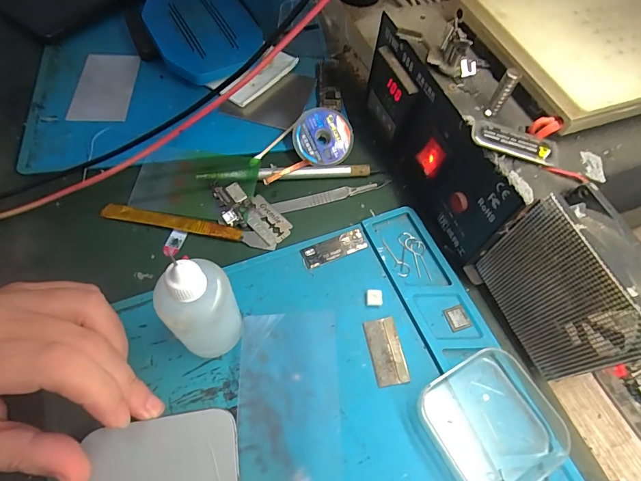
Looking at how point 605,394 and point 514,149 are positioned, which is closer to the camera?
point 514,149

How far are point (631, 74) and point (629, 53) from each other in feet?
0.062

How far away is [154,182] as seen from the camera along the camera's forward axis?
28.1 centimetres

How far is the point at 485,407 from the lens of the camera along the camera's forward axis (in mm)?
215

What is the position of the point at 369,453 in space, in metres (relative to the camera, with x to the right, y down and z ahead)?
(0.026, 0.112, 0.203)

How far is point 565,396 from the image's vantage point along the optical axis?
9.00 inches

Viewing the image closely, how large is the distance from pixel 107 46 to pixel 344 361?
330 millimetres

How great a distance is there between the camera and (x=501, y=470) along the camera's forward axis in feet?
0.654

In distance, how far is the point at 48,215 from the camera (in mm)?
265

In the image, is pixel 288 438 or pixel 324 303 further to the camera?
pixel 324 303

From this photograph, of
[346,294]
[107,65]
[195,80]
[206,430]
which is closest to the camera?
[206,430]

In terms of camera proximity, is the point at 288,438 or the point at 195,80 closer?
the point at 288,438

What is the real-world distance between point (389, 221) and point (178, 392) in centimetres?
17.2

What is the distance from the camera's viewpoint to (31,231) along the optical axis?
0.847ft

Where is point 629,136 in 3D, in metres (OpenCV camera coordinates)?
(0.171, -0.057, 0.213)

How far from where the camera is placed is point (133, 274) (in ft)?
0.803

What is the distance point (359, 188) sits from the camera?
290mm

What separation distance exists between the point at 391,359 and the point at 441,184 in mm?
113

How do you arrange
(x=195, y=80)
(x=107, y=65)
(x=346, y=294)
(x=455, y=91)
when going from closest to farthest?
(x=455, y=91) < (x=346, y=294) < (x=195, y=80) < (x=107, y=65)

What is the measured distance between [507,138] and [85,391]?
23.1 centimetres

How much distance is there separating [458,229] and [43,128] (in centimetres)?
31.8

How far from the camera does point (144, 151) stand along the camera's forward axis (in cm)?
24.8

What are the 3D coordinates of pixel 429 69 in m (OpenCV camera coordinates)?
(0.064, -0.101, 0.227)
